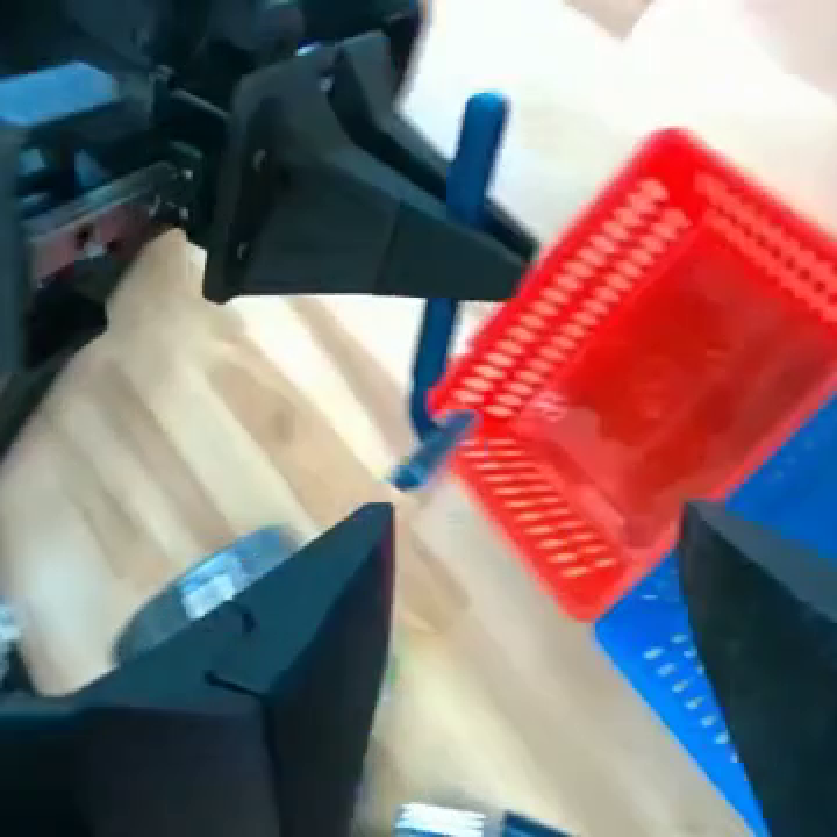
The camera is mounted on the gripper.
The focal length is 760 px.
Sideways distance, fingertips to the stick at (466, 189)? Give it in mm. 14 mm to the left, more or less.
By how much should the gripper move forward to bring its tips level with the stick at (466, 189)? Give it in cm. 10.3 cm along the approach axis.
